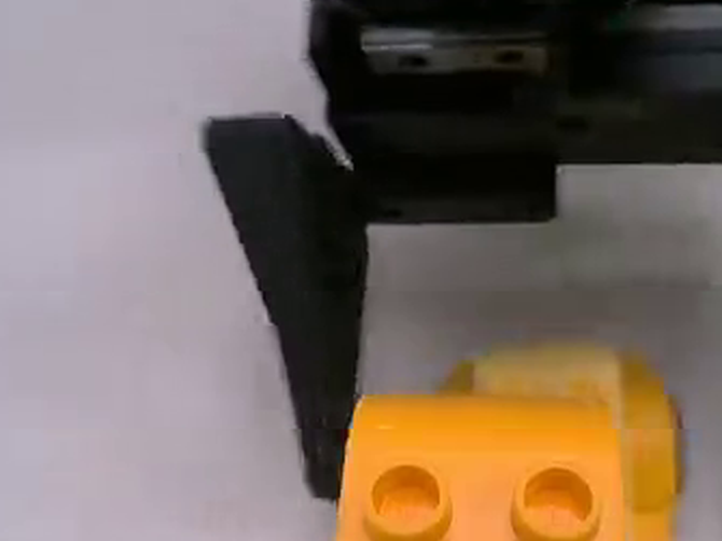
Operator: Give me the depth of the surface at x=358, y=447. (in cm) Reply in plain English.
Robot: About 9.7 centimetres.
Operator: Give me the depth of the surface at x=264, y=382. (in cm) Reply in plain English.
Robot: About 24.5 centimetres.
Operator: Give me the depth of the surface at x=54, y=283. (in cm) Reply in plain English.
Robot: About 28.8 centimetres.
Operator: Give me the depth of the surface at x=214, y=438. (in cm) Reply in plain English.
Robot: About 23.7 centimetres.
Operator: Give me the depth of the surface at x=369, y=33. (in cm) Reply in plain English.
Robot: About 16.3 centimetres.
Operator: Give me the depth of the surface at x=192, y=302. (in cm) Reply in plain English.
Robot: About 27.0 centimetres.
